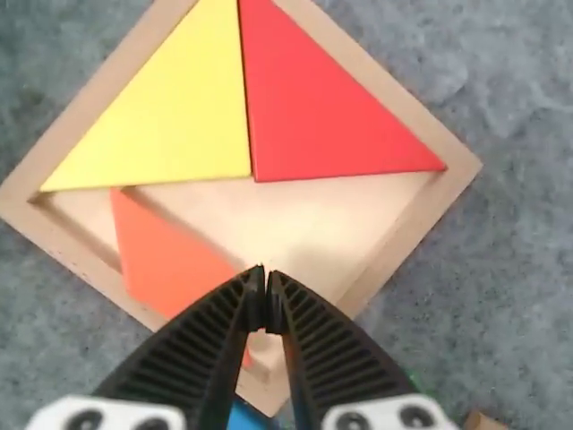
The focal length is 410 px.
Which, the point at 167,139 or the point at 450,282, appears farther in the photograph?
the point at 450,282

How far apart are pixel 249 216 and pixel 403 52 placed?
0.084 metres

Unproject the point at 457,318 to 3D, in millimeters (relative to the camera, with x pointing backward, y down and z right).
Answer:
(-164, 43, 71)

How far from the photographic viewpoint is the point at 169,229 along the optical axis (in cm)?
14.1

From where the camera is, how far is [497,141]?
160 mm

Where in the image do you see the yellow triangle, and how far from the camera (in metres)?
(171, 125), 0.137 metres

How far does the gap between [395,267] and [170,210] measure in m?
0.084

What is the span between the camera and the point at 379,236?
0.509 ft

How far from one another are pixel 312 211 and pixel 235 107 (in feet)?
0.154

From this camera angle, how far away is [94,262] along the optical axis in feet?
0.460

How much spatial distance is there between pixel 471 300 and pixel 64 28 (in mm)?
182

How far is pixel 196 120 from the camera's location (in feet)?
0.452

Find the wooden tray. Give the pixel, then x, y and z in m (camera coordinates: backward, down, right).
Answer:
(394, 245), at (-0.150, 0.013, 0.041)

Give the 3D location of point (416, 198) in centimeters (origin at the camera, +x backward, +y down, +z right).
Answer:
(-15.4, -0.4, 5.1)

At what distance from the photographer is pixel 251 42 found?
0.138 m

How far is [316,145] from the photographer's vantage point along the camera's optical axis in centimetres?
14.3

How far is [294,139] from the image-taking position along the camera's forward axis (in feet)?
0.466
